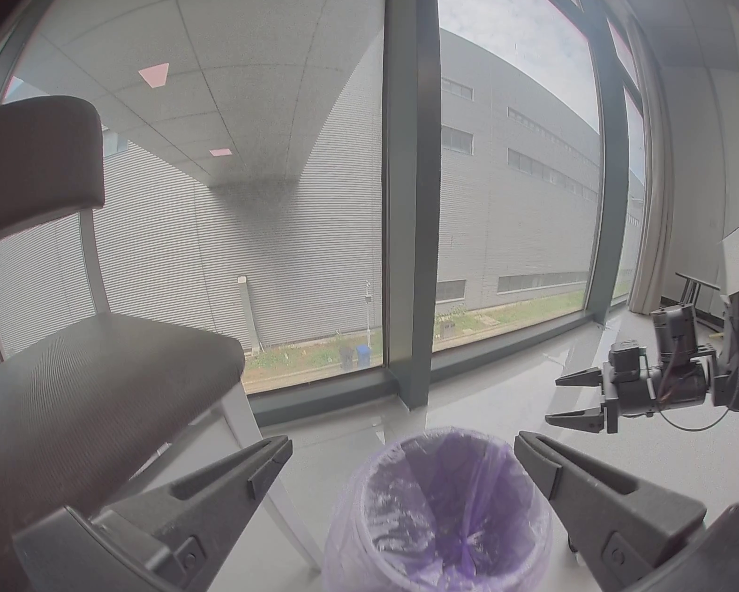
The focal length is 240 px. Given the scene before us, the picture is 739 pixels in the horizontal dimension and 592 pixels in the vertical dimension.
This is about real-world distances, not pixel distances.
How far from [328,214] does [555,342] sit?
1152 millimetres

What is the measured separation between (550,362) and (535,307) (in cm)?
29.1

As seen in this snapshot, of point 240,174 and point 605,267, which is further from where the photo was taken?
point 605,267

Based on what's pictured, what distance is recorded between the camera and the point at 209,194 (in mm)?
498

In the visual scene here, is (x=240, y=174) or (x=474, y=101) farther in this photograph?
(x=474, y=101)

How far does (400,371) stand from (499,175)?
0.746 meters

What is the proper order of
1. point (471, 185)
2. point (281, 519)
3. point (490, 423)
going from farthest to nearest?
point (471, 185) → point (490, 423) → point (281, 519)

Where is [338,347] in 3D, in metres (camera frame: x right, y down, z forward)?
(-0.092, 0.152, 0.715)

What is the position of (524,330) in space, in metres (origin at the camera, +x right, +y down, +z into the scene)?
(0.715, 0.152, 0.983)

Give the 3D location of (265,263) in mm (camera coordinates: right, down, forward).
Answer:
(-258, -82, 586)

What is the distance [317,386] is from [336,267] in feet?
1.158

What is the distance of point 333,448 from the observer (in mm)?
545

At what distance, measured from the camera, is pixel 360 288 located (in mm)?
690

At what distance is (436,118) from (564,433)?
0.875 metres

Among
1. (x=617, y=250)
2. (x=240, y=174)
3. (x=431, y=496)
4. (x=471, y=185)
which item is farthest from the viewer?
(x=617, y=250)

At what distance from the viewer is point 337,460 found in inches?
20.01

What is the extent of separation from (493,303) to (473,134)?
623 millimetres

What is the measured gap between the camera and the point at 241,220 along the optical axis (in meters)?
0.539

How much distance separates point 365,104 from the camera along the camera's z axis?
54.8cm

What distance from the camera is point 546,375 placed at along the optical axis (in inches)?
29.41

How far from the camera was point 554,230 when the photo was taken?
3.024 feet

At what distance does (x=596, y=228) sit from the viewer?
106.2 centimetres

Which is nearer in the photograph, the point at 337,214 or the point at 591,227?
the point at 337,214
